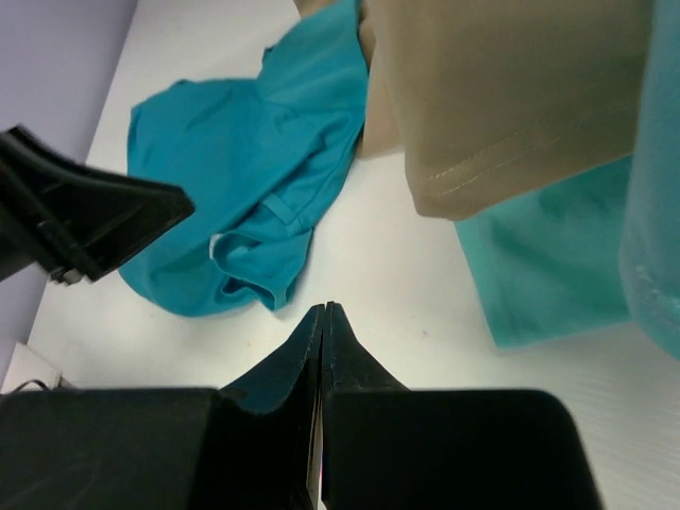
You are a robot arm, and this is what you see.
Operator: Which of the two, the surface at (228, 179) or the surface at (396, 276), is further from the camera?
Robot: surface at (228, 179)
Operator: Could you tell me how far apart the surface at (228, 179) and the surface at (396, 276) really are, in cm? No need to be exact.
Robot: 23
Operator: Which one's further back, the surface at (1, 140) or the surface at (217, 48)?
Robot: surface at (217, 48)
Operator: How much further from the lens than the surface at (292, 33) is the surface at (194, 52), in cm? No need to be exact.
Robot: 21
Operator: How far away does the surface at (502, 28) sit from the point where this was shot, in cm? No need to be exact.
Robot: 10
